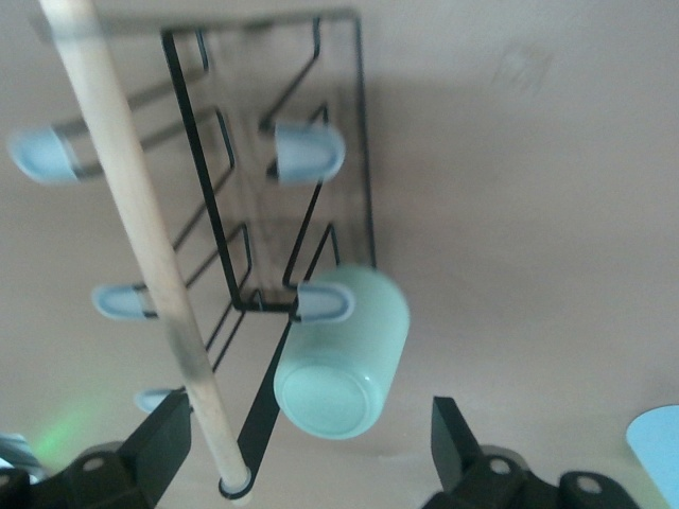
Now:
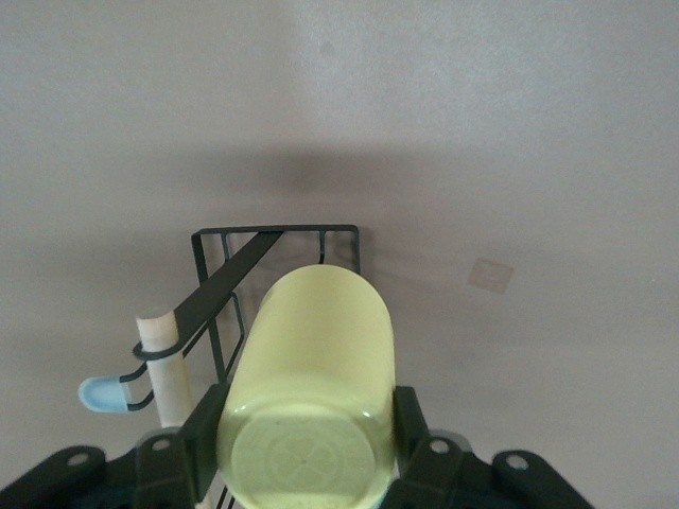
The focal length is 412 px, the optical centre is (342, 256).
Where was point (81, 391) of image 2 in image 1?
[12, 149]
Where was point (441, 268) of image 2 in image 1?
[462, 64]
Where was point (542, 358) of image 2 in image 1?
[578, 180]
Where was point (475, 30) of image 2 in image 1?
out of view
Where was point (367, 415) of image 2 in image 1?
moved
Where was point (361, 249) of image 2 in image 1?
[364, 43]
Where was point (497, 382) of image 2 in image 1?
[522, 211]
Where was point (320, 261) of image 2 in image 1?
[316, 61]
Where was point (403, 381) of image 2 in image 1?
[415, 214]
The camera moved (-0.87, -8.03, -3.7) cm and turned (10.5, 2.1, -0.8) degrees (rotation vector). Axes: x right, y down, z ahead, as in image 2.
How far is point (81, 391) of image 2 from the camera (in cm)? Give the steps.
Match in image 1: (12, 149)
Lens distortion: small
Without the rotation = (12, 149) rotated by (-10.5, -2.1, 0.8) degrees = (-2, 220)
Disparity in y = 220 - 391 = -171 px
Pixels from centre = 220 - 256 = -36 px
Depth = (focal length * move down - pixels from centre * move ahead) / disparity = (412 * (-8.03) - (-36) * (-3.7)) / (-171) = (-3308.36 - 133.2) / (-171) = -3441.56 / (-171) = 20.1 cm
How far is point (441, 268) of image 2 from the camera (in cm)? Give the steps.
Match in image 1: (462, 64)
Lens distortion: small
Without the rotation = (462, 64) rotated by (-10.5, -2.1, 0.8) degrees = (441, 152)
Disparity in y = 152 - 268 = -116 px
Pixels from centre = 152 - 256 = -104 px
Depth = (focal length * move down - pixels from centre * move ahead) / disparity = (412 * (-8.03) - (-104) * (-3.7)) / (-116) = (-3308.36 - 384.8) / (-116) = -3693.16 / (-116) = 31.8 cm
